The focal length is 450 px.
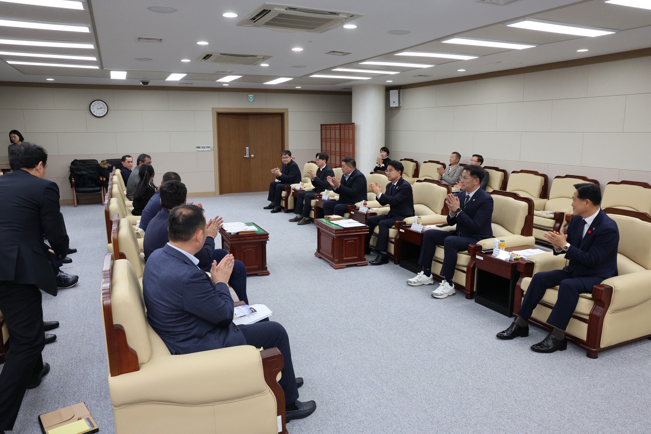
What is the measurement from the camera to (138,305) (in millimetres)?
2146

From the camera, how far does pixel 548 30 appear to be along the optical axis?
4.97m

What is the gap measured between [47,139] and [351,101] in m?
7.94

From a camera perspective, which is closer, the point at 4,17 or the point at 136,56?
the point at 4,17

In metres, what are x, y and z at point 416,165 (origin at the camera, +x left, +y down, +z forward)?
(-2.19, -1.23, 10.68)

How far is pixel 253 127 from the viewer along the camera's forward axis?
12430mm

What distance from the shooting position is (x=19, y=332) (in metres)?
2.63

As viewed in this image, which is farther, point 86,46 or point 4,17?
point 86,46

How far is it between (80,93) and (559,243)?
10.8 m

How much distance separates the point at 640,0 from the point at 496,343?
127 inches

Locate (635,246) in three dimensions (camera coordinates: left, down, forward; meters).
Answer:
(-2.61, 0.25, 3.76)

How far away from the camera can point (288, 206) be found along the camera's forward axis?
9.30 meters

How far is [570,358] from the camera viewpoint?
3.42m

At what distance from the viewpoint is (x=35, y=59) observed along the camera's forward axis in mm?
6832

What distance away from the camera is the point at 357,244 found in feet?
18.9

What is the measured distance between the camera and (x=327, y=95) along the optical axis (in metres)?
12.8

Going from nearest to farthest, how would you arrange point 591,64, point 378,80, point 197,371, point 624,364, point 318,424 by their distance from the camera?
point 197,371 < point 318,424 < point 624,364 < point 591,64 < point 378,80

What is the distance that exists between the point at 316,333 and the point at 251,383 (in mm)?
1694

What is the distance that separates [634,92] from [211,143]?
9.21 metres

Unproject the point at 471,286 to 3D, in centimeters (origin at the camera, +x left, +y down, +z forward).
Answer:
(-153, 72, 465)

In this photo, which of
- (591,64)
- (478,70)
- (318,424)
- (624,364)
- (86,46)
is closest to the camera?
(318,424)

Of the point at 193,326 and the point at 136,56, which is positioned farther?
the point at 136,56

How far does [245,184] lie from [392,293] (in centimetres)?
856
